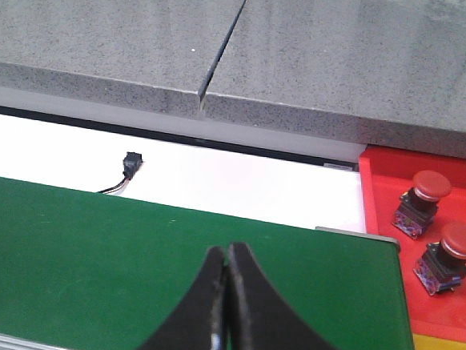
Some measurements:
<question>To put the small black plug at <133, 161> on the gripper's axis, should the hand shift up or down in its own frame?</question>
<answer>down</answer>
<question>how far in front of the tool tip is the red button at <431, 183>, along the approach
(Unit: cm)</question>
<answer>28.7 cm</answer>
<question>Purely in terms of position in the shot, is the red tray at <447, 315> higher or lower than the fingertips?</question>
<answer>lower</answer>
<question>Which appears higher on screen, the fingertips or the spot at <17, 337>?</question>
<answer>the fingertips</answer>
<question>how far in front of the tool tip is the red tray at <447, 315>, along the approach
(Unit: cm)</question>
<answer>21.7 cm</answer>
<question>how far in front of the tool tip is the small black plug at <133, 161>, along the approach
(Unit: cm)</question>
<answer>38.5 cm</answer>
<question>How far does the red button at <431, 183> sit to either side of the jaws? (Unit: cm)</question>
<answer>21.2 cm right</answer>
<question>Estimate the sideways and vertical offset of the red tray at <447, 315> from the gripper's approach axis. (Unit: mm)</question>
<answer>214 mm right / 200 mm down</answer>
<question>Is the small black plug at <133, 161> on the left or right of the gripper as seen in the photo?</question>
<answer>left</answer>
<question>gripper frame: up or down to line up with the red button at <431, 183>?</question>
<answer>down</answer>
